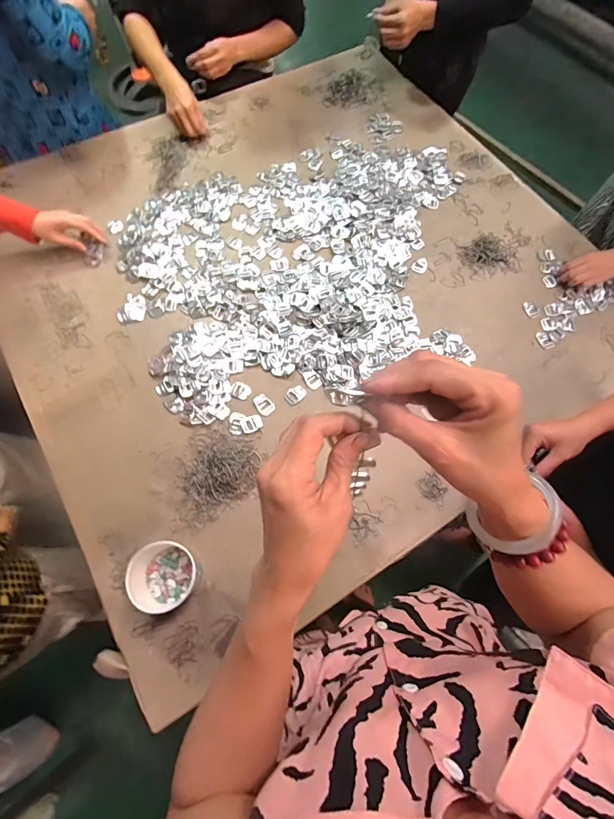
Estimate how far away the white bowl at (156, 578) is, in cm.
58.1
